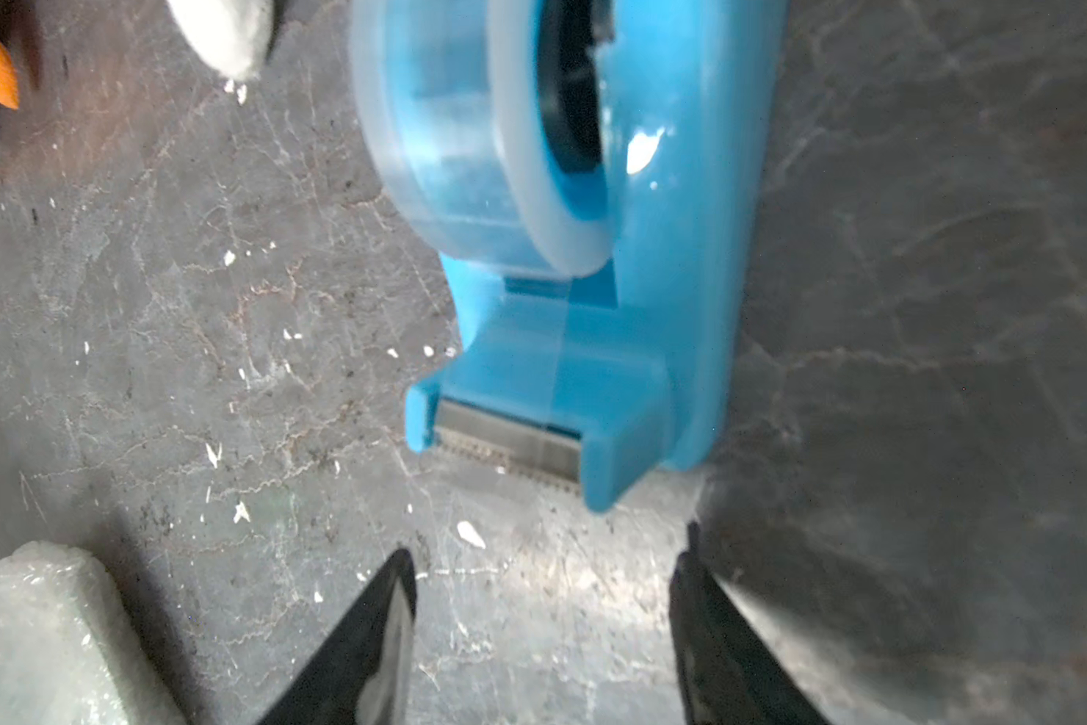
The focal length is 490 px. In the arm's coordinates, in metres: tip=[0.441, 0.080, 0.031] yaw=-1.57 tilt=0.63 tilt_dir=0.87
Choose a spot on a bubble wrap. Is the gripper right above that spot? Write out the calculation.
Bubble wrap: pixel (53, 668)
Spot straight below the gripper: (596, 527)
Gap right in the image ≈ -0.235 m
Gap up in the image ≈ -0.107 m
Image right, in the arm's axes = (cos(yaw), sin(yaw)) = (cos(-1.57), sin(-1.57)) = (0.001, -1.000)
Image up, in the arm's axes = (-sin(yaw), cos(yaw)) = (1.000, 0.001)
Move = gap right · image right + gap up · image up = -0.235 · (0.001, -1.000) + (-0.107) · (1.000, 0.001) = (-0.107, 0.235) m
Goal = tip + move = (0.441, 0.080) + (-0.107, 0.235) = (0.334, 0.315) m
Length of the move = √((-0.107)² + 0.235²) = 0.258 m
Lined up (within 0.02 m)? 0.258 ≥ 0.02, so no
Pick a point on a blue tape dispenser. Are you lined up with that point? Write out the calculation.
Blue tape dispenser: pixel (597, 77)
Spot straight below the gripper: (596, 527)
Gap right in the image ≈ 0.018 m
Gap up in the image ≈ 0.077 m
Image right, in the arm's axes = (cos(yaw), sin(yaw)) = (cos(-1.57), sin(-1.57)) = (0.001, -1.000)
Image up, in the arm's axes = (-sin(yaw), cos(yaw)) = (1.000, 0.001)
Move = gap right · image right + gap up · image up = 0.018 · (0.001, -1.000) + 0.077 · (1.000, 0.001) = (0.077, -0.018) m
Goal = tip + move = (0.441, 0.080) + (0.077, -0.018) = (0.518, 0.062) m
Length of the move = √(0.077² + (-0.018)²) = 0.079 m
Lined up (within 0.02 m)? 0.079 ≥ 0.02, so no
